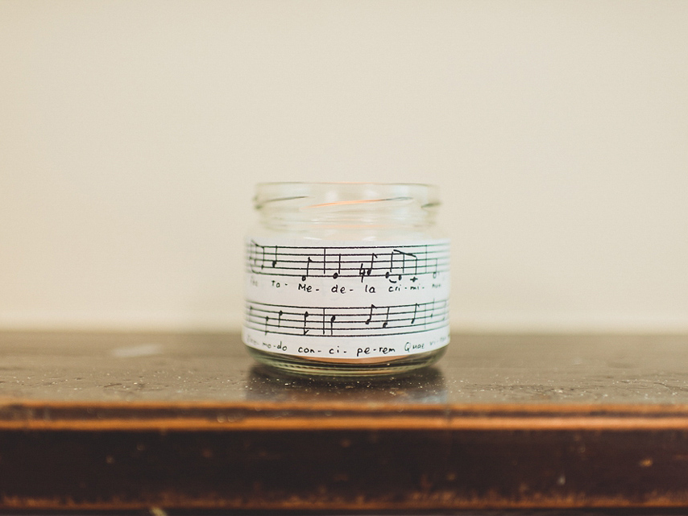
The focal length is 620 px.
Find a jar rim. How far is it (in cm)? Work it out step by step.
Location: (346, 192)
Endpoints: (255, 192), (437, 192)
Apparent size = 437 − 255 = 182 px
True size ≈ 7.1 cm
Distance from the camera = focal length × true size ÷ apparent size = 620 × 7.1 ÷ 182 = 24.2 cm
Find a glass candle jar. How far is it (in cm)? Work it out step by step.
Location: (346, 278)
Endpoints: (246, 274), (449, 282)
Apparent size = √((449 − 246)² + (282 − 274)²) = 203 px
True size ≈ 7.5 cm
Distance from the camera = focal length × true size ÷ apparent size = 620 × 7.5 ÷ 203 = 22.9 cm
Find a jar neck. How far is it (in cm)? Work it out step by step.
Location: (346, 205)
Endpoints: (256, 205), (438, 205)
Apparent size = 438 − 256 = 182 px
True size ≈ 7.2 cm
Distance from the camera = focal length × true size ÷ apparent size = 620 × 7.2 ÷ 182 = 24.5 cm
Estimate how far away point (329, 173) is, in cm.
32.9
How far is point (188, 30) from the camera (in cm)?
32.5
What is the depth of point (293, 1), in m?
0.323
